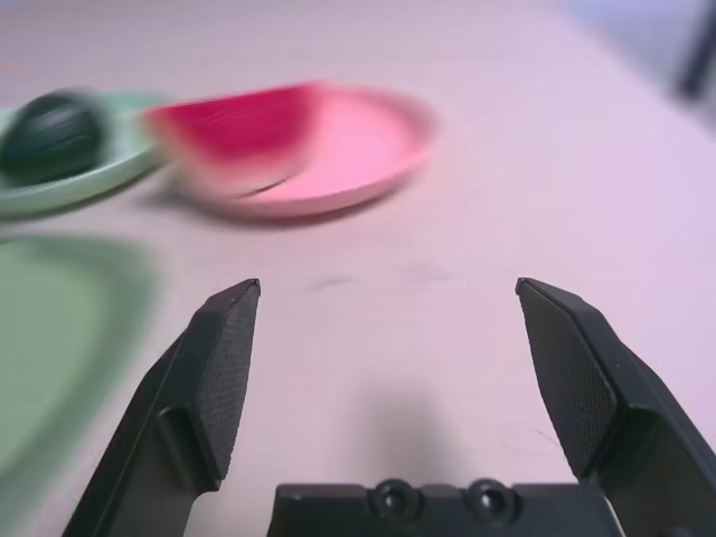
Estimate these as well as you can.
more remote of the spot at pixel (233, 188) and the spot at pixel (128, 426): The spot at pixel (233, 188)
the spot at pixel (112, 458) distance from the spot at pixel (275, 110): 25.5 centimeters
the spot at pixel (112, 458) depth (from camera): 7.0 centimeters
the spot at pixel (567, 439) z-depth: 9.5 centimeters
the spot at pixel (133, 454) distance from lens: 7.0 centimeters
